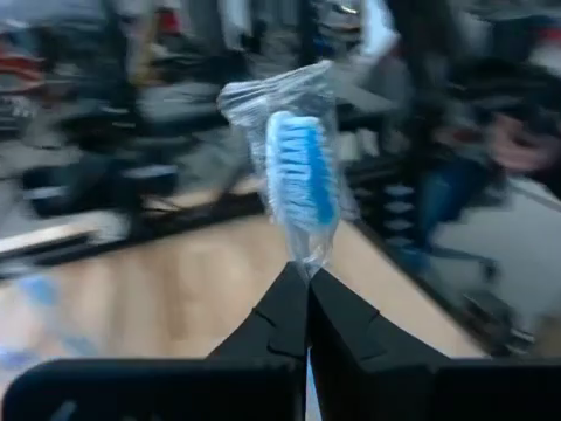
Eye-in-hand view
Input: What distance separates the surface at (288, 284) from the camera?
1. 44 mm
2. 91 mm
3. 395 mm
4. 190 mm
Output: 2.
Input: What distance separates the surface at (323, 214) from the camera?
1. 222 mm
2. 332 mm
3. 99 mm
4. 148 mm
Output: 3.
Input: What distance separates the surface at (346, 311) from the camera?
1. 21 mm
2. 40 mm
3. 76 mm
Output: 3.
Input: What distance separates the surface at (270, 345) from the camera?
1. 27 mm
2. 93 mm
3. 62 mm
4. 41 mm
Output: 3.
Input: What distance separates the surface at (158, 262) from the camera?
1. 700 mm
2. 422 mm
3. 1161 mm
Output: 1.
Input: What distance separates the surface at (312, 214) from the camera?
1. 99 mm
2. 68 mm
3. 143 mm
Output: 1.
